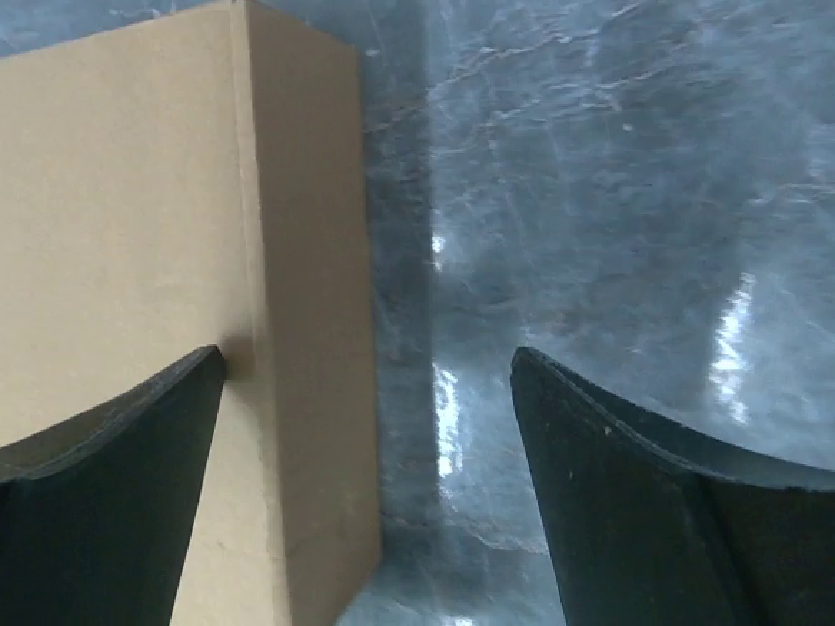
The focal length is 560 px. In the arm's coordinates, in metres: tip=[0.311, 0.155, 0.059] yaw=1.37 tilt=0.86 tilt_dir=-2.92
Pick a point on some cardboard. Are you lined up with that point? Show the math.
Cardboard: pixel (92, 226)
Spot straight below the gripper: (424, 333)
Error right in the picture ≈ -0.079 m
Error up in the picture ≈ 0.037 m
Picture right, in the arm's axes = (cos(yaw), sin(yaw)) = (cos(1.37), sin(1.37)) = (0.199, 0.980)
Picture up, in the arm's axes = (-sin(yaw), cos(yaw)) = (-0.980, 0.199)
Move = error right × picture right + error up × picture up = -0.079 × (0.199, 0.980) + 0.037 × (-0.980, 0.199) = (-0.052, -0.070) m
Target = tip + move = (0.311, 0.155) + (-0.052, -0.070) = (0.259, 0.085) m
Length of the move = √((-0.052)² + (-0.070)²) = 0.087 m
Lined up (within 0.02 m)? 0.087 ≥ 0.02, so no
